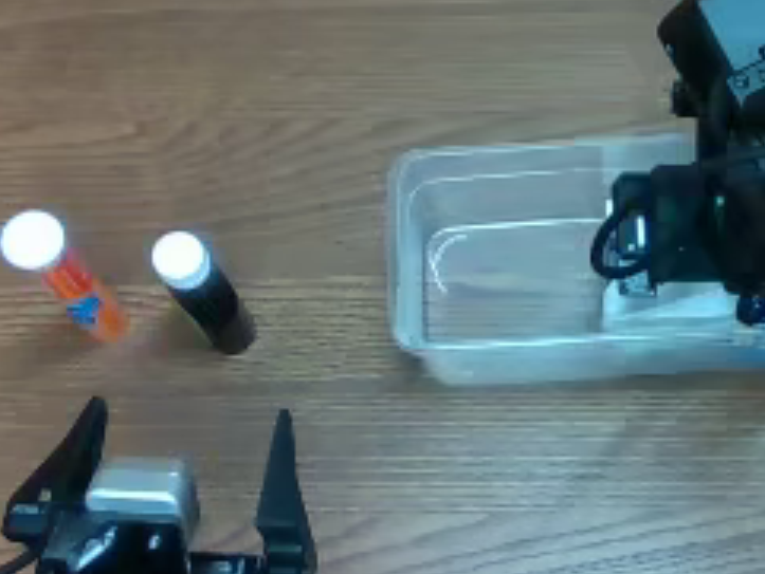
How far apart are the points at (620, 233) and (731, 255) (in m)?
0.066
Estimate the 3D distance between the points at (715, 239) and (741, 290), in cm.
4.4
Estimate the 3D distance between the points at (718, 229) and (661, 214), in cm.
3.9
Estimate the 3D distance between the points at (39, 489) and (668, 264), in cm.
33.6
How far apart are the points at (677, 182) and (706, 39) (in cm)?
10.7
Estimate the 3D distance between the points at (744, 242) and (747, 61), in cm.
10.5
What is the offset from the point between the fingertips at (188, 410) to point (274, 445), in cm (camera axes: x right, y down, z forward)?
5.0, 1.6, -2.3
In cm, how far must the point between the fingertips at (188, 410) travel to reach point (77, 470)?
6.4
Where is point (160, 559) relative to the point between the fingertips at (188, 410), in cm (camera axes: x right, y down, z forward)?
-0.2, 7.0, -4.4
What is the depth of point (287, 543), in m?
0.710
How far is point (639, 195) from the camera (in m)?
0.799
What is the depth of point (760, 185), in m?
0.626
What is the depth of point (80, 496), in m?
0.749
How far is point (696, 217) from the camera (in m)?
0.777
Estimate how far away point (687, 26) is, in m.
0.701
